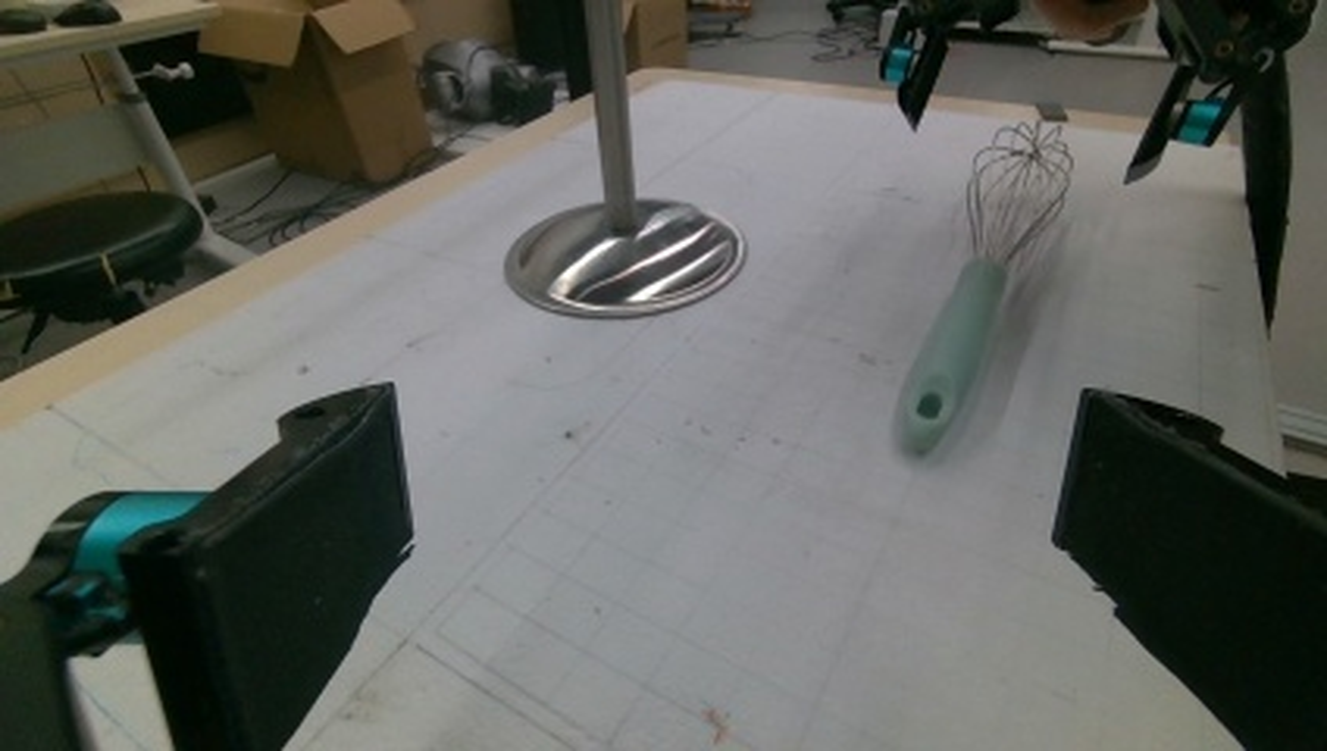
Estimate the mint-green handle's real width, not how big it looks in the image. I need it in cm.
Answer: 2.5 cm.
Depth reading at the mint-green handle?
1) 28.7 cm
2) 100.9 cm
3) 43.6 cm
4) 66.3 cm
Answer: 1)
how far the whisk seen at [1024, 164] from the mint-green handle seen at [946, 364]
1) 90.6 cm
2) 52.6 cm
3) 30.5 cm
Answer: 3)
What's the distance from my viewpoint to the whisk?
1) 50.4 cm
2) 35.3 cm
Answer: 1)
